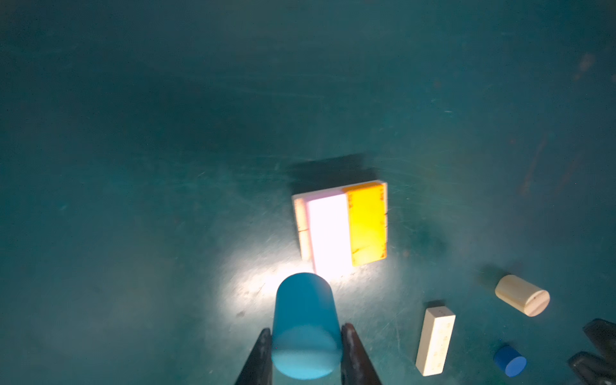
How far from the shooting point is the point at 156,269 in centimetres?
17.5

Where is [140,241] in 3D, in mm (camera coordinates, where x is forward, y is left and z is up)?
(168, 128, -24)

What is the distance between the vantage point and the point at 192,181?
163 millimetres

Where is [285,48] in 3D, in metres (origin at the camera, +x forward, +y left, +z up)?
(0.151, 0.014, 0.105)

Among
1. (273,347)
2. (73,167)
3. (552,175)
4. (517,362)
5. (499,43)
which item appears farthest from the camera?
(517,362)

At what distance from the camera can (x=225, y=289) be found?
0.191 metres

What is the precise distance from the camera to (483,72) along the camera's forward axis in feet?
0.592

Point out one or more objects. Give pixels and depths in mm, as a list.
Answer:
- teal cylinder (303, 310): 90 mm

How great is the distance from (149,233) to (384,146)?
20.1 centimetres

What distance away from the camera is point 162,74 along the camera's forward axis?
14.3cm

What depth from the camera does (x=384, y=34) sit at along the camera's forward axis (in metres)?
0.160

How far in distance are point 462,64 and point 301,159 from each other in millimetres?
150

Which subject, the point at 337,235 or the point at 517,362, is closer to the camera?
the point at 337,235

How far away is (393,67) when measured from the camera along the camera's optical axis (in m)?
0.167

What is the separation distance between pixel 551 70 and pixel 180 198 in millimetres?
331

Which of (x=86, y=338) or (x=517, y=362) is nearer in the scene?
(x=86, y=338)

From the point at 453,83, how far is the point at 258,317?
0.256m

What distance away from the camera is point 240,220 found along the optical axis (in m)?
0.178
